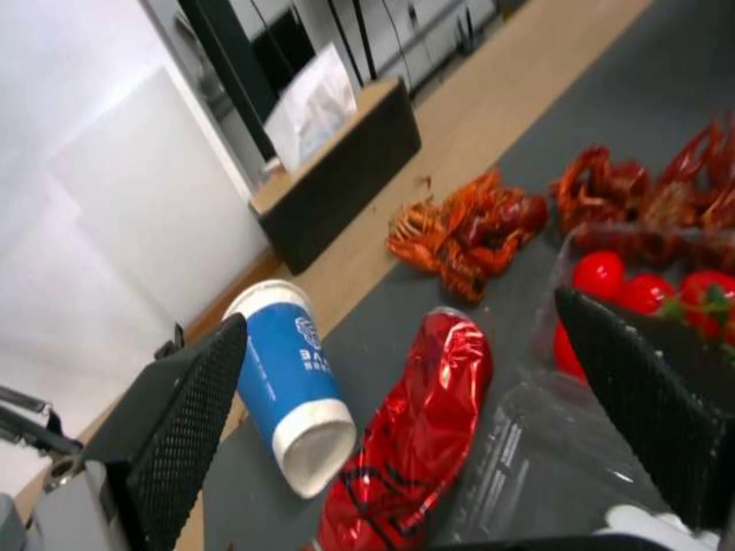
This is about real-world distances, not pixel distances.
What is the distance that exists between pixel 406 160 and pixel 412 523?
1.280 feet

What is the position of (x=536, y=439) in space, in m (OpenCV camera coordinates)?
(0.100, 0.070, 0.217)

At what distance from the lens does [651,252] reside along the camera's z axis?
9.27 inches

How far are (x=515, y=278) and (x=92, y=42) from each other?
479mm

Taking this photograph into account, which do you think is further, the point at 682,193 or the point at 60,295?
the point at 60,295

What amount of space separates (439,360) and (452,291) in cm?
10.0

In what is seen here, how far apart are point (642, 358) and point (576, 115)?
0.390m

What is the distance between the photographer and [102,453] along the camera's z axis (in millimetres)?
68

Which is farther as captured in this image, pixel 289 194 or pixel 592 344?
pixel 289 194

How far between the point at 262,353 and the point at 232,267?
0.269 meters

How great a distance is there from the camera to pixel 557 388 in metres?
0.215

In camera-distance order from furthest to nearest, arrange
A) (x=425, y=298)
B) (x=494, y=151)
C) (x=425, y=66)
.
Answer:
1. (x=425, y=66)
2. (x=494, y=151)
3. (x=425, y=298)

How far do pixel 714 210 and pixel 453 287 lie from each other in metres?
0.171

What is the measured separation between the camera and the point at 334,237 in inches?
19.61

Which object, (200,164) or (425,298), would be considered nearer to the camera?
(425,298)

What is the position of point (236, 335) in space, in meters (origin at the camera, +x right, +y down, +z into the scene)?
(-0.038, 0.012, 0.109)

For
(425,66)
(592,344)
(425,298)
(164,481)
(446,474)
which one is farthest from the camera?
(425,66)

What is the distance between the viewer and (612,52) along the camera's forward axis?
0.431 metres

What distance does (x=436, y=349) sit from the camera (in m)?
0.244

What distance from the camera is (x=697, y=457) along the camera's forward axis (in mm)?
68

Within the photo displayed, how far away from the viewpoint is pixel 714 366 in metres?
0.075

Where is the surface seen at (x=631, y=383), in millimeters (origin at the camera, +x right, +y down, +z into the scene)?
(61, 18, 85)

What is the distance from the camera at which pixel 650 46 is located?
1.302 feet
